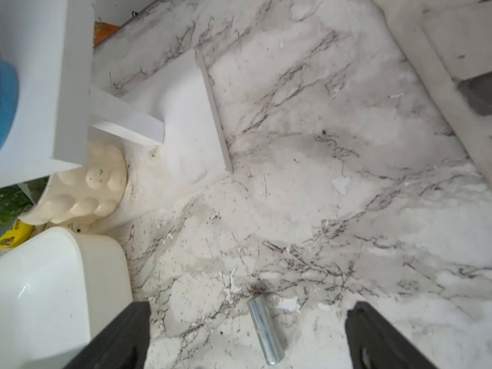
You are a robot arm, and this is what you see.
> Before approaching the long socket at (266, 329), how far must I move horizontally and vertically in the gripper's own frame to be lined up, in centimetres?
Right: 2 centimetres; down: 12 centimetres
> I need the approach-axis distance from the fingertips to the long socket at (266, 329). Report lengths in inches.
3 inches
